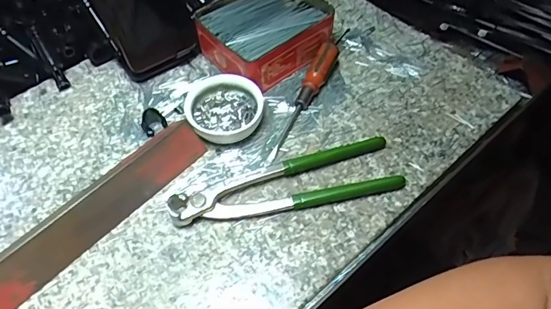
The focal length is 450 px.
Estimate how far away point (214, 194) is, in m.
0.383
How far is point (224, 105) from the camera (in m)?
0.411
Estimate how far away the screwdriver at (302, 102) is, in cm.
43.3
